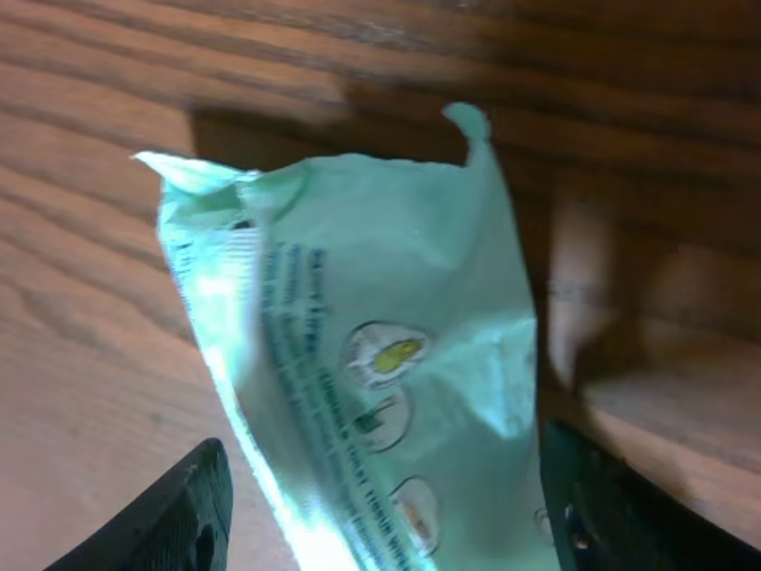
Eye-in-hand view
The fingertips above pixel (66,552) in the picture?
Yes.
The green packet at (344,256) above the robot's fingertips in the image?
Yes.
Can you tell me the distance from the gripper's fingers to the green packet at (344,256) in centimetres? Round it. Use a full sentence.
From the end effector fingertips to the green packet it is 4cm.
